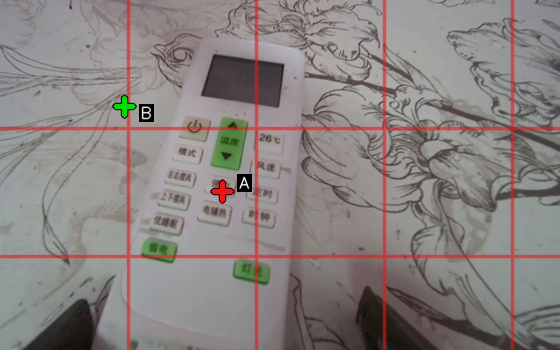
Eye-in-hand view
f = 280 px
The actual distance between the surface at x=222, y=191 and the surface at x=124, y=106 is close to 76mm.
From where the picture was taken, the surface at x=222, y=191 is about 102mm away.
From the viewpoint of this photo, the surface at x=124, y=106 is 131mm away.
